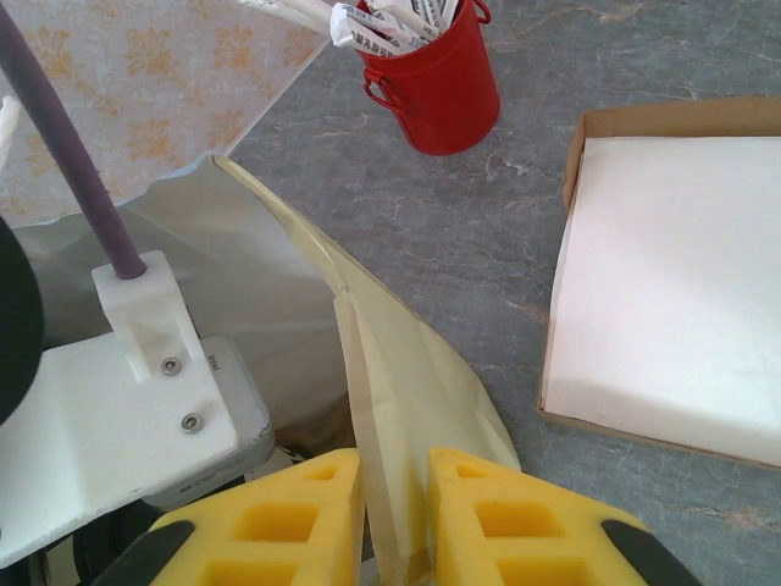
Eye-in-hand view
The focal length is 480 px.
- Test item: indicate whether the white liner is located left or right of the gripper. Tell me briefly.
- That's right.
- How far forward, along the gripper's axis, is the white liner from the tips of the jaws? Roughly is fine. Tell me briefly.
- 0.18 m ahead.
